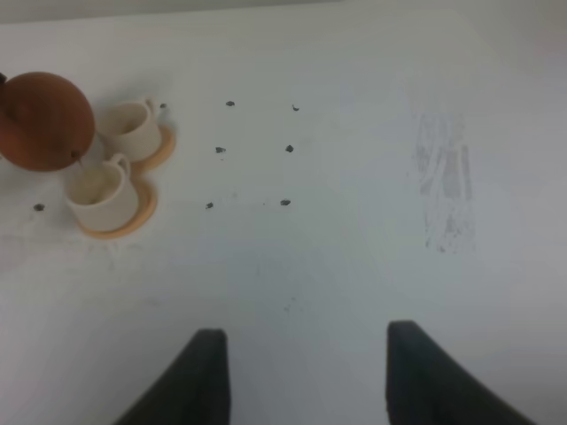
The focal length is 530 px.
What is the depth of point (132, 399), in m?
0.380
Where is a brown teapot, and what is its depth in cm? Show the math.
Pixel: (46, 114)
Opposite edges: (47, 73), (47, 170)
Size in the image = 170 - 73 = 97 px
True size ~ 7.5 cm
Depth = focal length * true size / size in the image = 530 * 7.5 / 97 = 41.0 cm
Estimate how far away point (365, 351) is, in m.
0.378
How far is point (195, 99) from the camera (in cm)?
60.1
